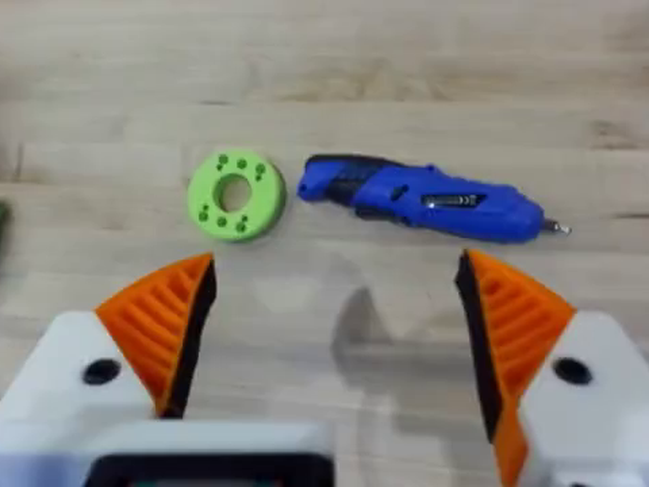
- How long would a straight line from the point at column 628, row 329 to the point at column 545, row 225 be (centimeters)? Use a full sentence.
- The direct distance between the point at column 628, row 329 and the point at column 545, row 225 works out to 10.3 centimeters.
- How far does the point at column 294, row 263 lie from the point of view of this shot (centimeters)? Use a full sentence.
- From the lens, the point at column 294, row 263 is about 45.1 centimeters away.
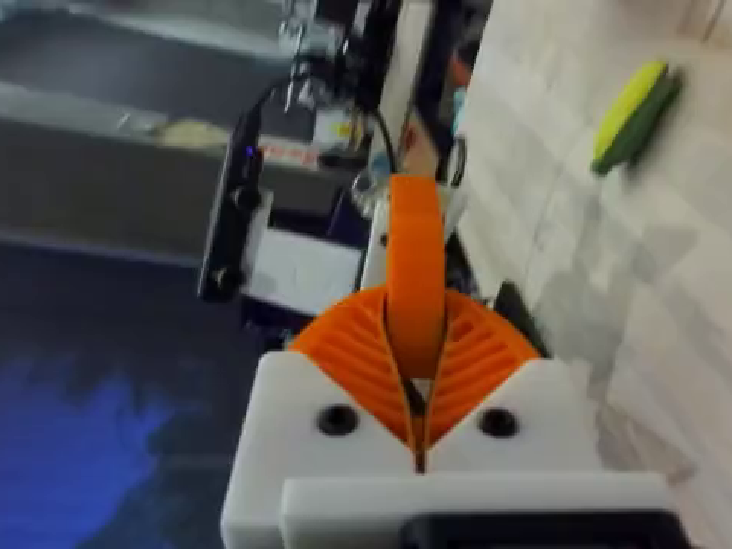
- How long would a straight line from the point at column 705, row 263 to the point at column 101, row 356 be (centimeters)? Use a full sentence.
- The direct distance between the point at column 705, row 263 and the point at column 101, row 356 works out to 355.7 centimeters.
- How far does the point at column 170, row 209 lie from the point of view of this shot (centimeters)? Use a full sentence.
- From the lens, the point at column 170, row 209 is about 423.8 centimeters away.
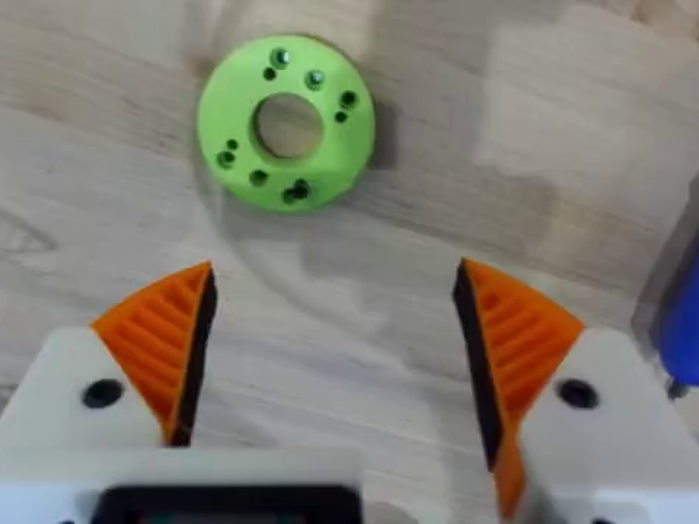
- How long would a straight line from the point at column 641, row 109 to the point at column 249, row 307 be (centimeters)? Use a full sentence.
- The direct distance between the point at column 641, row 109 and the point at column 249, row 307 works out to 24.1 centimeters.
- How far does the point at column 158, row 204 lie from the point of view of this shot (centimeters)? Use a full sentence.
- From the lens, the point at column 158, row 204 is about 29.5 centimeters away.
